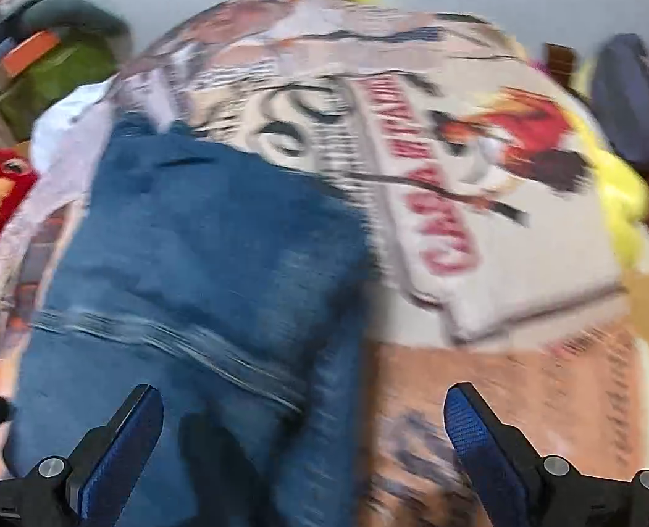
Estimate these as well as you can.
Between the point at (133, 102) and the point at (409, 153), the one closer to the camera is the point at (409, 153).
The picture puts the point at (599, 253) at a depth of 0.232 m.
The point at (478, 290) appears at a camera distance of 0.236 m.
The distance from the camera to the point at (509, 278) is 0.235 m.
The distance between the camera and the point at (464, 146) comes out to 0.309 m.
